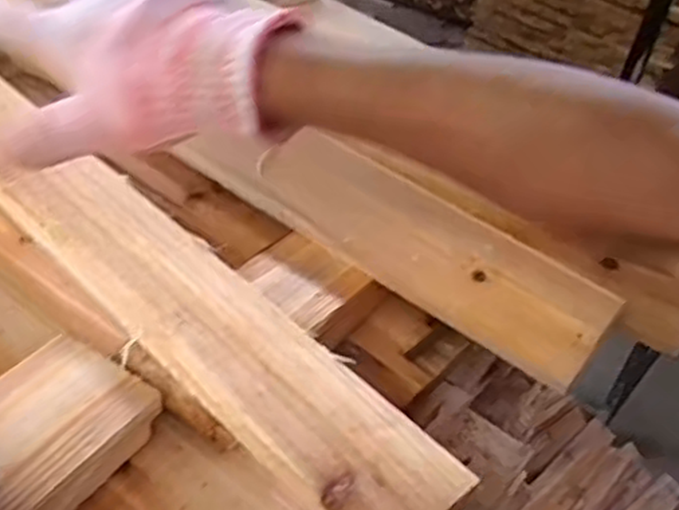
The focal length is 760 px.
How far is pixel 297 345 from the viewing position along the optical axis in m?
0.378

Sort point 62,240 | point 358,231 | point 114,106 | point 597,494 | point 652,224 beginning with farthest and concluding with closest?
point 597,494, point 358,231, point 62,240, point 114,106, point 652,224

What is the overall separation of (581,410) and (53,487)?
1.455m

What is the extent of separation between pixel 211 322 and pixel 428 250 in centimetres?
13.5

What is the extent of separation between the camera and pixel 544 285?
16.65 inches

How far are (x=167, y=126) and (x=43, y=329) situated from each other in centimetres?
14.5

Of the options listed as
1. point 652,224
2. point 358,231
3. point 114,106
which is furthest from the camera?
point 358,231

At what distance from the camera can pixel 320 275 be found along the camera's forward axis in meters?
0.476

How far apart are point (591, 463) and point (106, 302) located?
4.384 feet

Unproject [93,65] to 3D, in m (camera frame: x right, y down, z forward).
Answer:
(-0.113, -0.087, 0.355)

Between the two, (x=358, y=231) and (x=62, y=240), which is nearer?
(x=62, y=240)

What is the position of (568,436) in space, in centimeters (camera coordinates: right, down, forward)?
(48.8, 38.8, 158.7)

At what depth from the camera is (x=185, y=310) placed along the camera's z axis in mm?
381

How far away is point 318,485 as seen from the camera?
319 millimetres

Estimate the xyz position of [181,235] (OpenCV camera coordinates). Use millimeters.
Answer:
(-87, -10, 424)

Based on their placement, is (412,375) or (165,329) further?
(412,375)

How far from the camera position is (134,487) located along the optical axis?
0.353 meters

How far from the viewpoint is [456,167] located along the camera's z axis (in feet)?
1.121

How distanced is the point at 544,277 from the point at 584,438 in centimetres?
140.6

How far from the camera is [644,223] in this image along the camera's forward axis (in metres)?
0.315

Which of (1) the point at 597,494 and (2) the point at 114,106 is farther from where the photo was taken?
(1) the point at 597,494

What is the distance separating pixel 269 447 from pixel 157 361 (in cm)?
7.8

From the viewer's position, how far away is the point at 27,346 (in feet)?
1.319
